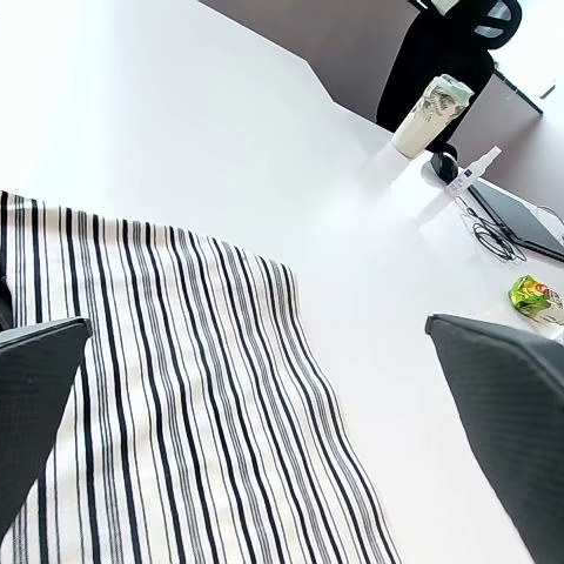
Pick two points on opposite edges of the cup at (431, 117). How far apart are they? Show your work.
Physical size ≈ 8.4 cm
Edge pixels: (416, 102), (443, 129)
Apparent size = sqrt((443 - 416)^2 + (129 - 102)^2) = 38 px
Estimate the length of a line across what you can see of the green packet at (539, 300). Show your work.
Physical size ≈ 6.0 cm
Edge pixels: (529, 318), (548, 287)
Apparent size = sqrt((548 - 529)^2 + (318 - 287)^2) = 36 px
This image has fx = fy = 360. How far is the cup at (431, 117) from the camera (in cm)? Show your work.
Distance from the camera = focal length * physical size / apparent size = 360 * 8.4 / 38 = 79.6 cm
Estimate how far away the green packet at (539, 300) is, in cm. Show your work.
Distance from the camera = focal length * physical size / apparent size = 360 * 6.0 / 36 = 60.0 cm
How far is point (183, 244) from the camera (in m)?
0.298
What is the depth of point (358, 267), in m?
0.427
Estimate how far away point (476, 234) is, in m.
0.717
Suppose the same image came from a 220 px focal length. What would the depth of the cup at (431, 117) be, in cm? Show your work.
Distance from the camera = focal length * physical size / apparent size = 220 * 8.4 / 38 = 48.6 cm
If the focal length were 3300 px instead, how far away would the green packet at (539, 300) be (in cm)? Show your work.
Distance from the camera = focal length * physical size / apparent size = 3300 * 6.0 / 36 = 550.0 cm
